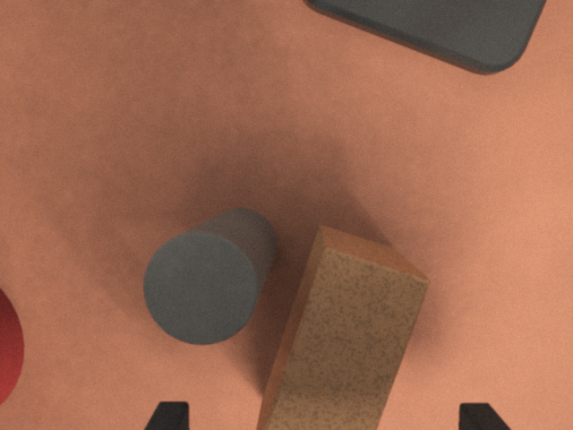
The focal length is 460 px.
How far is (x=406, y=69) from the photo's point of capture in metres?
0.15

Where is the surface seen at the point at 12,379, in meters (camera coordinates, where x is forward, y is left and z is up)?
(0.165, 0.099, -0.059)

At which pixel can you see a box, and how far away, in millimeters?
[343,336], 114 millimeters

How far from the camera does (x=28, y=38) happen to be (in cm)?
15.8

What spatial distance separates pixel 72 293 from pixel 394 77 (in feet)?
0.45

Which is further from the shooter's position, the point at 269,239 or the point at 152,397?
the point at 152,397

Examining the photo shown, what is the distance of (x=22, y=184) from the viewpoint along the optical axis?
163 mm

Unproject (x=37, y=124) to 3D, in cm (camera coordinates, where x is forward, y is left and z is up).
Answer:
(16.1, 8.8, 3.2)

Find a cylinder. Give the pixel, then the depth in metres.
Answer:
(210, 277), 0.098 metres

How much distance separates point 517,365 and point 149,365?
5.21 inches

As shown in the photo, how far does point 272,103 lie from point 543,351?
0.13 metres

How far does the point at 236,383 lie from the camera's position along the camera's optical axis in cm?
16.7

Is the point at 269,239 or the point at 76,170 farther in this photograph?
the point at 76,170

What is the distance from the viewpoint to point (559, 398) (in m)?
0.16

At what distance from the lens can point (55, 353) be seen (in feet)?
0.55

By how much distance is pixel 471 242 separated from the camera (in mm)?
158

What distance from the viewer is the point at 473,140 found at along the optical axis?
0.15 metres

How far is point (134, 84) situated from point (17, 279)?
0.08m

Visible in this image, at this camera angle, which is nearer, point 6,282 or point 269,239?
point 269,239
